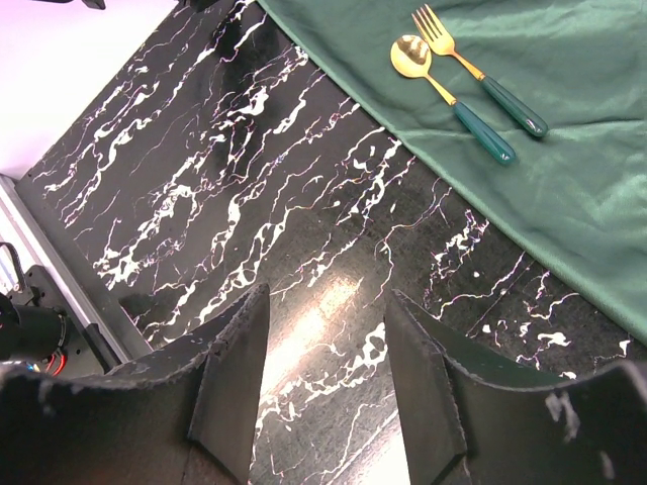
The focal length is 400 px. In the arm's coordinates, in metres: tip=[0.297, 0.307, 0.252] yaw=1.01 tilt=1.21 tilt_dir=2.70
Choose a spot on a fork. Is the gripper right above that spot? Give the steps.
Fork: at (430, 25)
Going straight down, the gripper lands at: (402, 344)
Gap right in the image ≈ 0.057 m
Gap up in the image ≈ 0.337 m
Image right, in the arm's axes = (cos(yaw), sin(yaw)) = (cos(1.01), sin(1.01)) = (0.532, 0.847)
Image up, in the arm's axes = (-sin(yaw), cos(yaw)) = (-0.847, 0.532)
Move = gap right · image right + gap up · image up = 0.057 · (0.532, 0.847) + 0.337 · (-0.847, 0.532) = (-0.255, 0.228) m
Goal = tip + move = (0.297, 0.307) + (-0.255, 0.228) = (0.042, 0.535) m
Distance to move = √((-0.255)² + 0.228²) = 0.342 m
Lined up (within 0.02 m)? 0.342 ≥ 0.02, so no
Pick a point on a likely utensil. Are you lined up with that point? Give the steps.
Likely utensil: at (409, 51)
Going straight down, the gripper lands at: (402, 344)
Gap right in the image ≈ 0.033 m
Gap up in the image ≈ 0.304 m
Image right, in the arm's axes = (cos(yaw), sin(yaw)) = (cos(1.01), sin(1.01)) = (0.532, 0.847)
Image up, in the arm's axes = (-sin(yaw), cos(yaw)) = (-0.847, 0.532)
Move = gap right · image right + gap up · image up = 0.033 · (0.532, 0.847) + 0.304 · (-0.847, 0.532) = (-0.240, 0.190) m
Goal = tip + move = (0.297, 0.307) + (-0.240, 0.190) = (0.057, 0.497) m
Distance to move = √((-0.240)² + 0.190²) = 0.306 m
Lined up (within 0.02 m)? 0.306 ≥ 0.02, so no
